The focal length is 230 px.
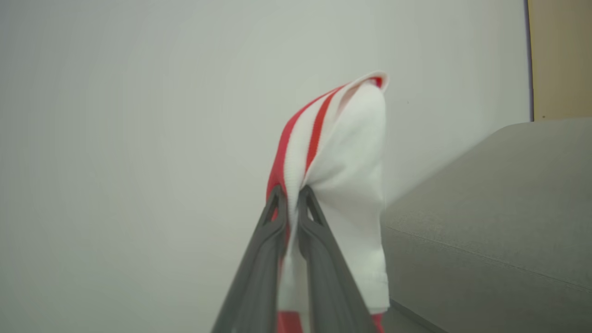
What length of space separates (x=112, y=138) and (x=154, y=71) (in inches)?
5.35

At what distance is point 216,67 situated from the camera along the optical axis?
17.55 inches

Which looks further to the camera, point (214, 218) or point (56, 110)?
point (214, 218)

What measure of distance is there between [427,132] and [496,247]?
1.612 feet

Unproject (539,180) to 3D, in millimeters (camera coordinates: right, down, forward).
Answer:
(571, 44, 499)

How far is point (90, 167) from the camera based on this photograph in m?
0.36

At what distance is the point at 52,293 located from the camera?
34.4 centimetres

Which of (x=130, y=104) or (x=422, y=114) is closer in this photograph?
(x=130, y=104)

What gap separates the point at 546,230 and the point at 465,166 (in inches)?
13.96

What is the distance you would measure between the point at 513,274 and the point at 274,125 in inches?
20.32

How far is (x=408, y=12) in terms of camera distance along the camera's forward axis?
27.25 inches

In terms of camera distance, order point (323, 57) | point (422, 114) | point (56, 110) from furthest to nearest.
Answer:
point (422, 114)
point (323, 57)
point (56, 110)

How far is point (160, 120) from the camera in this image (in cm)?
40.8

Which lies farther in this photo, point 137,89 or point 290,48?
point 290,48

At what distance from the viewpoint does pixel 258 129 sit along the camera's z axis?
0.50m

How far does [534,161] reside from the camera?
0.59 metres

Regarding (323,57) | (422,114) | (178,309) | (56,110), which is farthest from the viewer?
(422,114)

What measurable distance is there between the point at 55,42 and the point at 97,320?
18.44 inches

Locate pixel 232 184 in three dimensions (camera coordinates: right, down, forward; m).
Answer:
(-0.131, 0.050, 0.481)

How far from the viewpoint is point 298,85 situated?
536 mm

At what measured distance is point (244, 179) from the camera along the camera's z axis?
0.49 meters

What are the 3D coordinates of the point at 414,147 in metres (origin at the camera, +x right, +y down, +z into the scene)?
(0.408, -0.047, 0.771)

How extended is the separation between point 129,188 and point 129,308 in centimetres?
22.2
